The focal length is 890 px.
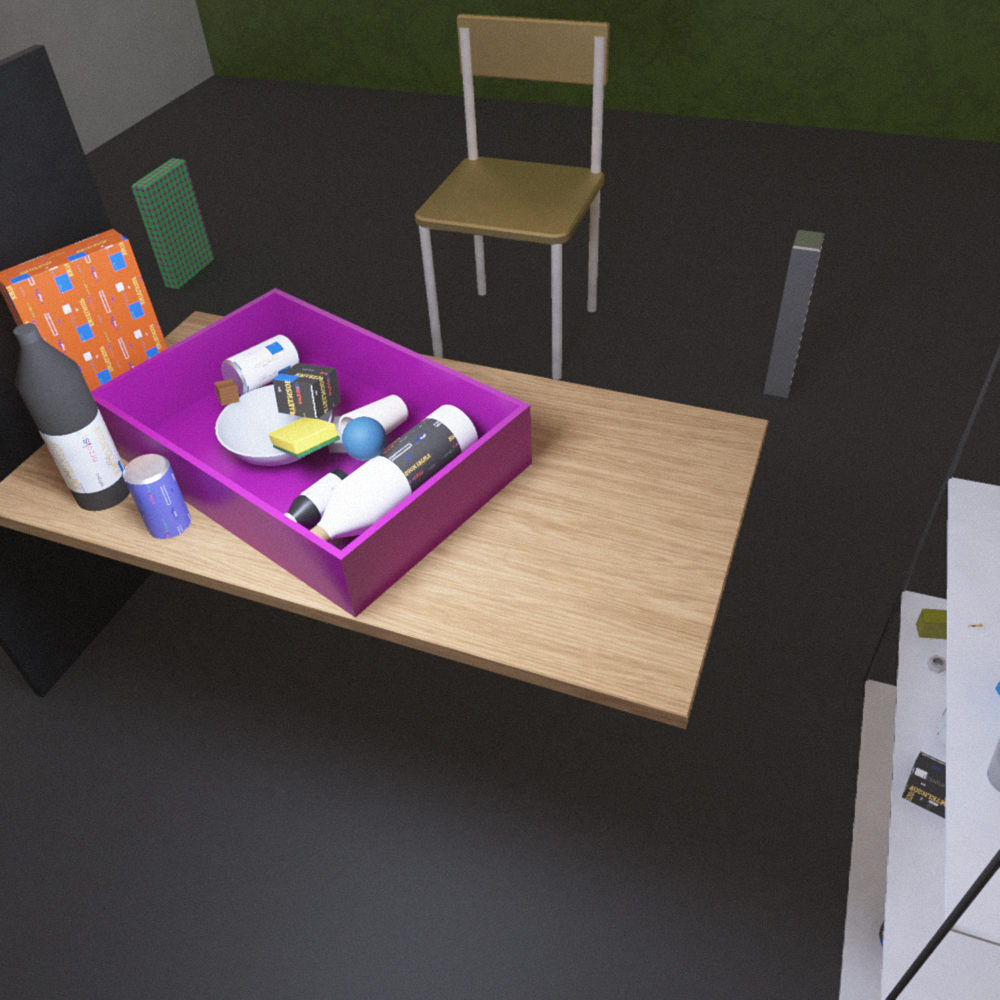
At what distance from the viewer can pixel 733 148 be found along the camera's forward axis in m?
3.73

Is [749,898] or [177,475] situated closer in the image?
[177,475]

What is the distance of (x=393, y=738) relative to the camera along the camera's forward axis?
1.79 metres

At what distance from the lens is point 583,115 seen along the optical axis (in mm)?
4067

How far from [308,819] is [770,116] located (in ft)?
11.58

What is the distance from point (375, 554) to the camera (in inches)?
47.67

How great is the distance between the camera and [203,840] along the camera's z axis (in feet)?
5.41

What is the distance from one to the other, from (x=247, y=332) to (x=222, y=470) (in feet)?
1.01

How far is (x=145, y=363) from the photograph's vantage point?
149.8 cm

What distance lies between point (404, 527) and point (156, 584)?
1.12 metres

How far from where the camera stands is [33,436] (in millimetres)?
1716

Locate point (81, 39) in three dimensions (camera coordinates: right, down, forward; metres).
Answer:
(-1.807, -1.988, 3.852)

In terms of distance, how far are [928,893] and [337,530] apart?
97.4 centimetres

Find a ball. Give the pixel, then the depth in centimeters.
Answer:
(364,438), 131.1 centimeters

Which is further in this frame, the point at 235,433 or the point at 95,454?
the point at 235,433

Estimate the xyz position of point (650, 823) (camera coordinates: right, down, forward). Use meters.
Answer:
(0.276, 0.592, 1.634)

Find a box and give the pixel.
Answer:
(88, 305)

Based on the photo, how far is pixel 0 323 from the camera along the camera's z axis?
1591 millimetres

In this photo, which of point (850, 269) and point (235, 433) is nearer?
point (235, 433)
